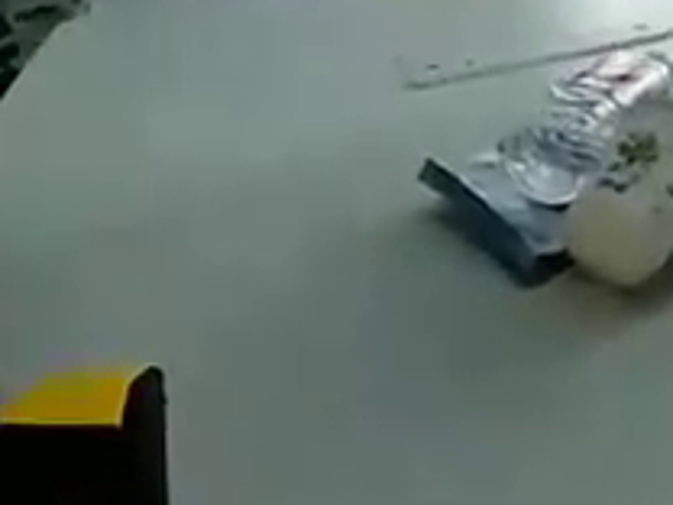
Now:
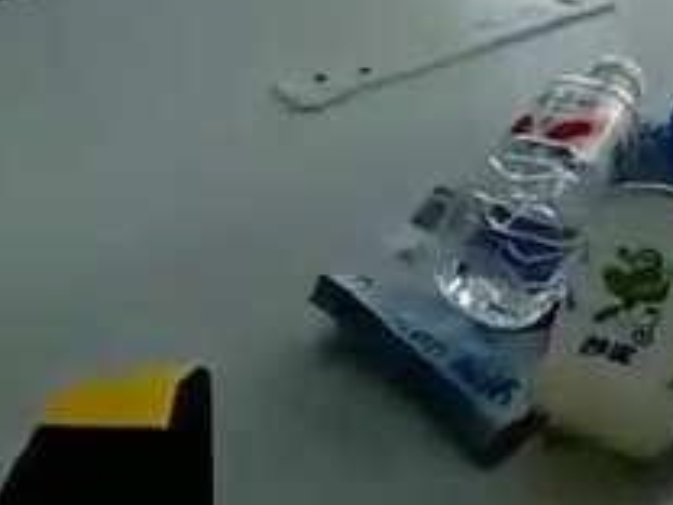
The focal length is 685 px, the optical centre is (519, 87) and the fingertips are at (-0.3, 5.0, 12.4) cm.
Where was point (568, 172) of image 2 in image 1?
[608, 103]
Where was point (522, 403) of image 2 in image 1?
[558, 245]
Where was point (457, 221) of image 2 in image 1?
[528, 142]
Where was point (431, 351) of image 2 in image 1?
[500, 210]
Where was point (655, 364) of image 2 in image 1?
[643, 198]
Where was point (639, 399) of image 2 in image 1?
[630, 222]
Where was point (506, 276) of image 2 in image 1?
[558, 171]
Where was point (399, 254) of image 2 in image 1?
[484, 163]
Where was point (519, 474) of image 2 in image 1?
[550, 294]
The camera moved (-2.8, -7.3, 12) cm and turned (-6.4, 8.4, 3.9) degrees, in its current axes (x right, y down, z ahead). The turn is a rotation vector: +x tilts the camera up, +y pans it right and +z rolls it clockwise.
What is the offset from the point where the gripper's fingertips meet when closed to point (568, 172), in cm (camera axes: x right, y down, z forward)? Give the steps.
Same point in image 1: (608, 103)
Lens distortion: small
Without the rotation = (608, 103) rotated by (6.4, -8.4, -3.9) degrees = (505, 24)
Disparity in y = 24 - 172 = -148 px
Pixels from centre = 24 - 87 = -63 px
Depth = (focal length * move down - pixels from centre * move ahead) / disparity = (685 * (-7.3) - (-63) * 12) / (-148) = (-5000.5 - (-756)) / (-148) = -4244.5 / (-148) = 28.7 cm
Right of the camera = (x - centre x) * depth / focal length = (568 - 519) * 28.7 / 685 = 2.1 cm
Down from the camera = (y - centre y) * depth / focal length = (172 - 87) * 28.7 / 685 = 3.6 cm
Offset = (right, down, depth) - fingertips = (2.1, 3.6, 28.7) - (-0.3, 5.0, 12.4) = (2.4, -1.4, 16.3) cm
Between the fingers? no
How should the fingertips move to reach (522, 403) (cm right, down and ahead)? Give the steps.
Same point in image 1: (558, 245)
Lens distortion: too large to triangulate
Estimated depth: about 23.4 cm
Right of the camera: about 0.1 cm
Down from the camera: about 11.6 cm
Offset = (right, down, depth) - fingertips = (0.1, 11.6, 23.4) - (-0.3, 5.0, 12.4) = (0.4, 6.6, 11.0) cm
Between the fingers? no
